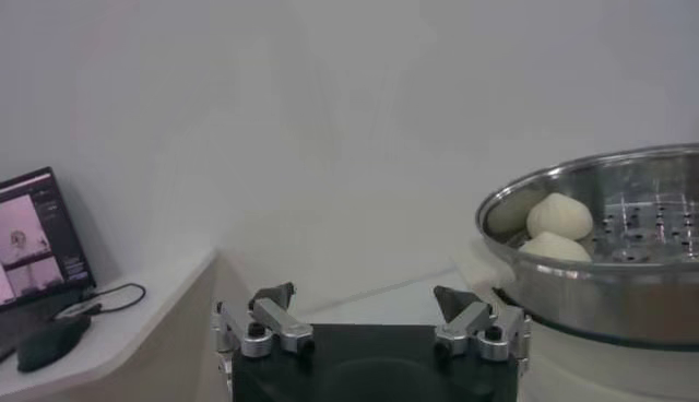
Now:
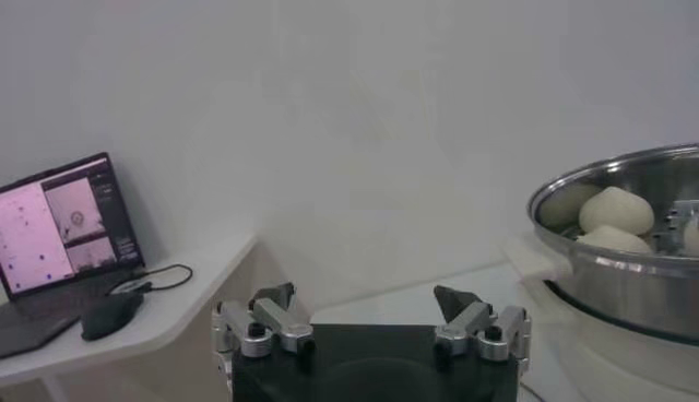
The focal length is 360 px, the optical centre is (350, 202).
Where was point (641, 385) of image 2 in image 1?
[580, 382]
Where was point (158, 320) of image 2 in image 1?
[106, 345]
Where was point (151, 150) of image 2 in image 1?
[100, 164]
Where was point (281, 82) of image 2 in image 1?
[236, 93]
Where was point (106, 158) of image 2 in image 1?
[50, 174]
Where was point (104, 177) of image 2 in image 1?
[48, 193]
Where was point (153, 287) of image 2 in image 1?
[102, 309]
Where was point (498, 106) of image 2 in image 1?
[451, 116]
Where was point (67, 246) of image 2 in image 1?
[7, 268]
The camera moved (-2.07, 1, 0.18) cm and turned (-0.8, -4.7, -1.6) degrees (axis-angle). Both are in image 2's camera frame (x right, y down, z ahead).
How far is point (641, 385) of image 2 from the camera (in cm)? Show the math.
Same point in image 1: (580, 382)
Lens distortion: small
With the camera's turn undone = (580, 382) rotated by (0.8, 4.7, 1.6) degrees = (617, 393)
Disparity in x = 617 - 641 = -24 px
Pixels from centre = 617 - 350 = 267 px
Depth = (focal length * move right - pixels from centre * move ahead) / disparity = (360 * (-2.07) - 267 * 0.18) / (-24) = (-745.2 - 48.06) / (-24) = -793.26 / (-24) = 33.1 cm
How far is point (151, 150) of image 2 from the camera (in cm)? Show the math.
Same point in image 1: (100, 164)
Lens distortion: small
With the camera's turn undone = (100, 164) rotated by (0.8, 4.7, 1.6) degrees = (142, 155)
Disparity in x = 142 - 151 = -9 px, too small to triangulate
Depth by eye ≈ 74.9 cm
